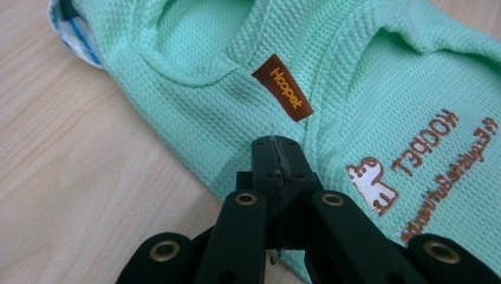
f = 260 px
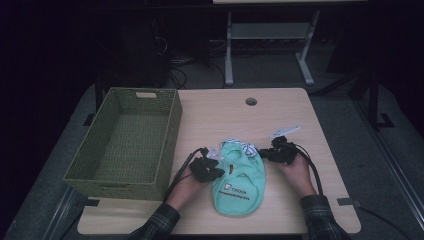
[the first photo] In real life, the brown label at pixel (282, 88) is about 2.6 cm long.
